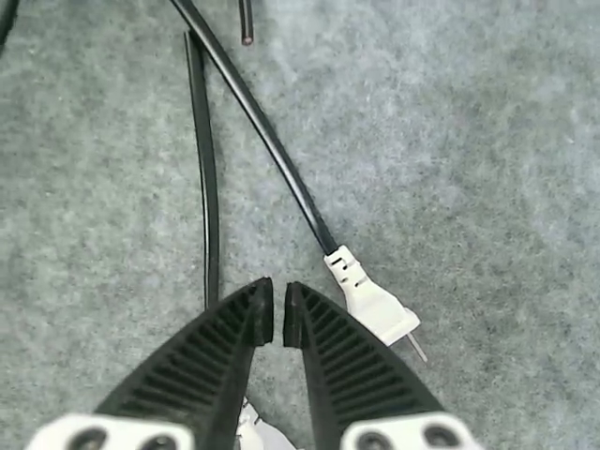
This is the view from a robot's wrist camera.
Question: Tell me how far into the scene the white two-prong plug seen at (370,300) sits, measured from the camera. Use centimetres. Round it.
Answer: Maybe 16cm.

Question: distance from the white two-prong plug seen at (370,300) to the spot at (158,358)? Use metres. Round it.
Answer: Just about 0.08m.

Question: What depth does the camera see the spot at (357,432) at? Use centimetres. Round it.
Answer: Its depth is about 8cm.

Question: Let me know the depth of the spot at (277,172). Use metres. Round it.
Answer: The camera is 0.15m from the spot at (277,172).

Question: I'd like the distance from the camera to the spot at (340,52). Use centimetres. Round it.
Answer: I'd say 15cm.

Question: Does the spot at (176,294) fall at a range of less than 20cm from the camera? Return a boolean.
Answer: True

